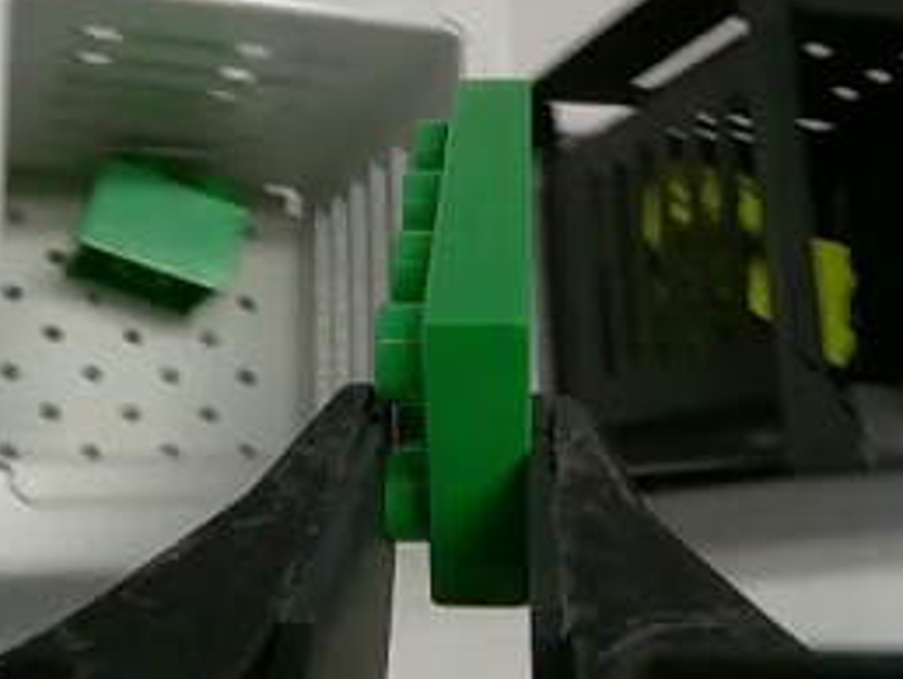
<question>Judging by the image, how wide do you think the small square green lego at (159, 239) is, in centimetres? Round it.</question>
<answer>3cm</answer>
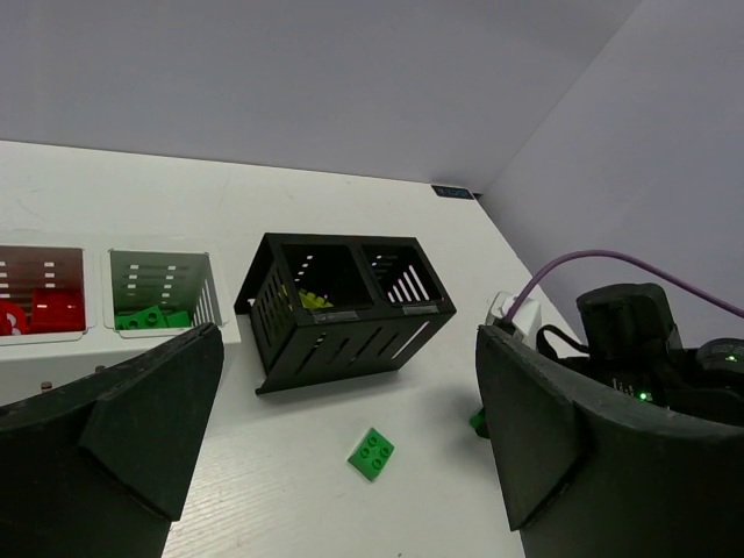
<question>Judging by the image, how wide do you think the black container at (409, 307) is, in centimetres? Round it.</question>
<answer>21cm</answer>
